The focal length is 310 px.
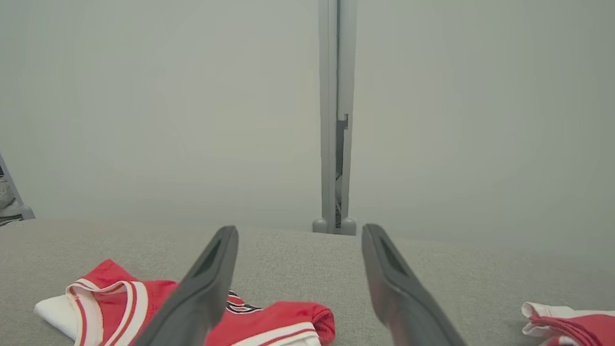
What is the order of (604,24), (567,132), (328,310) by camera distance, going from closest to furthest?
(328,310) < (604,24) < (567,132)

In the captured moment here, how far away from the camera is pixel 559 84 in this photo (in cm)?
61.0

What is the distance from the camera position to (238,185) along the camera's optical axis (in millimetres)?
797

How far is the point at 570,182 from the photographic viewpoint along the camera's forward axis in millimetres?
664

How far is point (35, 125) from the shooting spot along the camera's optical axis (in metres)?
0.831

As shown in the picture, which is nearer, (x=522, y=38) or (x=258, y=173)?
(x=522, y=38)

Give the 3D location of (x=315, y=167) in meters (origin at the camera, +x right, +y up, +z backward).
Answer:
(0.016, 0.011, -0.750)

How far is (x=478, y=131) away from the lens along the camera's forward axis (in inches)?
26.17

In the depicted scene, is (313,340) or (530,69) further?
(530,69)

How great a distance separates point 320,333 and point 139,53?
73.9 centimetres

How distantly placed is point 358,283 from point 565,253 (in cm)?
65.7

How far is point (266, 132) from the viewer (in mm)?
737

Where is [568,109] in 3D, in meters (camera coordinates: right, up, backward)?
(0.508, 0.123, -0.621)

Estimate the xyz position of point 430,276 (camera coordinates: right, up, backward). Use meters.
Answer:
(0.151, -0.128, -0.373)

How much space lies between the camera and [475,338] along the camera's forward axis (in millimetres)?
277

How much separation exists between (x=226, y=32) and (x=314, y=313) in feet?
2.032

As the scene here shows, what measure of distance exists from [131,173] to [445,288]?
82.0 centimetres

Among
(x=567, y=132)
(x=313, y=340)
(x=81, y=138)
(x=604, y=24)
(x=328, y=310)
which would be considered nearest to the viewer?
(x=313, y=340)

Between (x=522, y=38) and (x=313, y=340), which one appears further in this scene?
(x=522, y=38)

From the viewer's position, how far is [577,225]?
0.692 meters

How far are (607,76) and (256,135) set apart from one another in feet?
2.310

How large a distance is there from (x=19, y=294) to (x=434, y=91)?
2.475ft

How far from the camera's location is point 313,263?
0.402 meters
